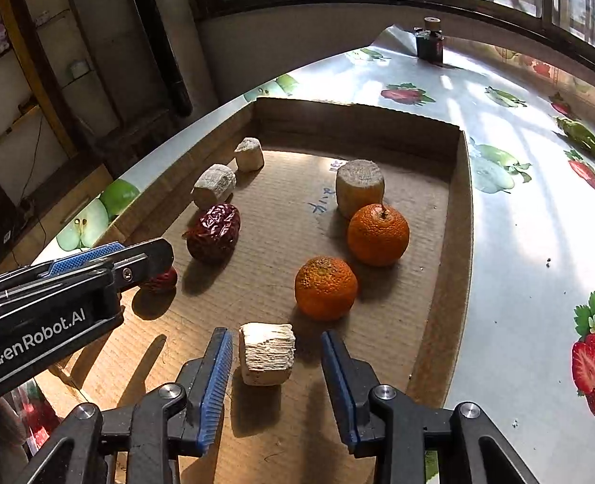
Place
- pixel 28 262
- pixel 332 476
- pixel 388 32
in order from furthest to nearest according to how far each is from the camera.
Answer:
pixel 28 262 > pixel 388 32 > pixel 332 476

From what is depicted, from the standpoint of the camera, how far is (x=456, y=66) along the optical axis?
440mm

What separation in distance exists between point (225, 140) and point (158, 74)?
1.748m

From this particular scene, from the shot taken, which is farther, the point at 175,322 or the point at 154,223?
the point at 154,223

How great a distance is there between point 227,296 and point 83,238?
0.157 m

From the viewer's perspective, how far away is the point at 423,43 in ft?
1.435

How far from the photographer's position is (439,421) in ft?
0.212

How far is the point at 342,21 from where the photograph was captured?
1.044 metres

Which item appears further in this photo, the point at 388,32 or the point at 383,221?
the point at 388,32

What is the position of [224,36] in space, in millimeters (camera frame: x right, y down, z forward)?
(-417, -1275, 1430)

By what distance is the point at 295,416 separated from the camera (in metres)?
0.115

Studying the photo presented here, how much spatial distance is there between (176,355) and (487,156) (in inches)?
11.96

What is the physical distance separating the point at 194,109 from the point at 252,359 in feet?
6.146

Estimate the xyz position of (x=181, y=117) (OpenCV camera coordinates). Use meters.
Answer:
(-0.724, -0.813, 1.648)

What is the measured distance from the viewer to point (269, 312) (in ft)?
0.497

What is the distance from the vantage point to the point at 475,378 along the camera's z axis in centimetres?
11.5

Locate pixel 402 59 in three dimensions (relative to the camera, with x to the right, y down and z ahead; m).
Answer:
(0.210, -0.356, 0.461)

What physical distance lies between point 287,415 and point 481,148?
0.285m

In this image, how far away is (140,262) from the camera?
114 millimetres

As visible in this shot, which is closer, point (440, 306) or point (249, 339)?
point (249, 339)

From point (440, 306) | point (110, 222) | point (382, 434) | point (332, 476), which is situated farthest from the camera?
point (110, 222)

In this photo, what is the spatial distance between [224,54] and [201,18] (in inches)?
12.45

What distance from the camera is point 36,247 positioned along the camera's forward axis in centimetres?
106.9
